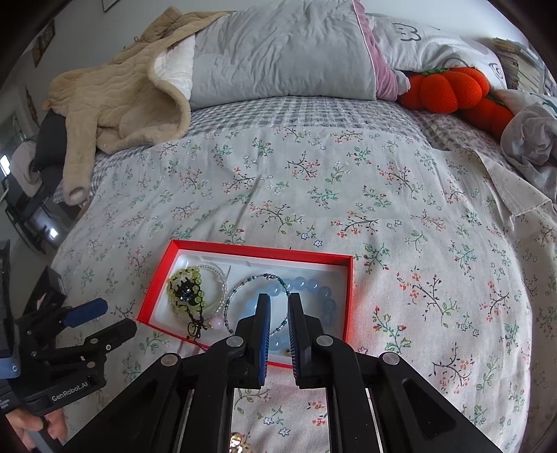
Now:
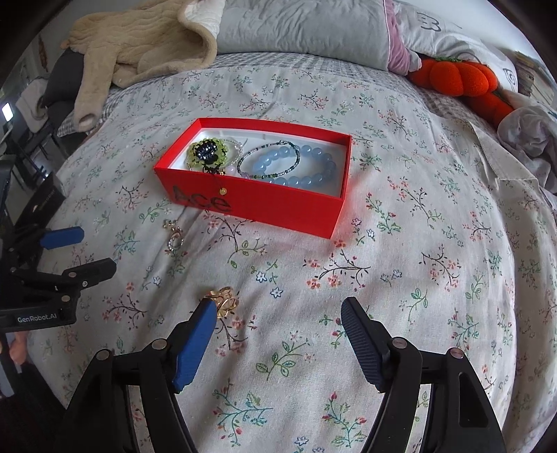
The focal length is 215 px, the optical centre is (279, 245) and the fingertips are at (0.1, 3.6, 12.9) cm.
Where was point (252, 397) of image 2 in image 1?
out of view
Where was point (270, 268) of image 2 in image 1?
[275, 414]
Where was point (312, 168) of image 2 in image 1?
[309, 309]
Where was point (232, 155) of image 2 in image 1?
[216, 294]
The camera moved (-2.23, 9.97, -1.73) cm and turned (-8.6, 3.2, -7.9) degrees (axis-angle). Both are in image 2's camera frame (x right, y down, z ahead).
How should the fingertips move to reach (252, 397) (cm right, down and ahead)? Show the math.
In image 1: out of view, so can't triangulate
Depth by eye ≈ 12.3 cm
Right of the camera ≈ -1.9 cm
Down from the camera ≈ 10.7 cm
From the fingertips = (right, down, depth) - fingertips = (-1.9, 10.7, 12.3) - (0.1, 3.6, 12.9) = (-2.0, 7.1, -0.6) cm
Between the fingers? no
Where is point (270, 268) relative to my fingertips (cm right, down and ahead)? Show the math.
In image 1: (275, 414)
Lens distortion: too large to triangulate
Depth by eye ≈ 18.0 cm
Right of the camera = (x - centre x) × depth / focal length = (270 - 279) × 18.0 / 215 = -0.8 cm
Down from the camera = (y - centre y) × depth / focal length = (268 - 245) × 18.0 / 215 = 1.9 cm
From the fingertips = (right, down, depth) - fingertips = (-0.8, 1.9, 18.0) - (0.1, 3.6, 12.9) = (-0.9, -1.7, 5.1) cm
Between the fingers? no
